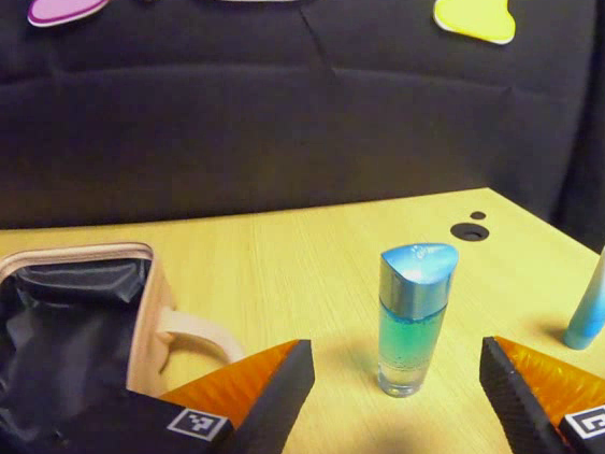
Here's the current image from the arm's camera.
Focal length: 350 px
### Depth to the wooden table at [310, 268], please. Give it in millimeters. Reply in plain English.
Looking through the camera, the wooden table at [310, 268] is about 398 mm away.

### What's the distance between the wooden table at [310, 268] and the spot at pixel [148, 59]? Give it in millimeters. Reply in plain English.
From the wooden table at [310, 268] to the spot at pixel [148, 59] it is 330 mm.

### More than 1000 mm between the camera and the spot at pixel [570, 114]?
nope

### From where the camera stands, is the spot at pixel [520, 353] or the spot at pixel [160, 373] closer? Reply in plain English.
Comparing the spot at pixel [520, 353] with the spot at pixel [160, 373], the nearer to the camera is the spot at pixel [520, 353].

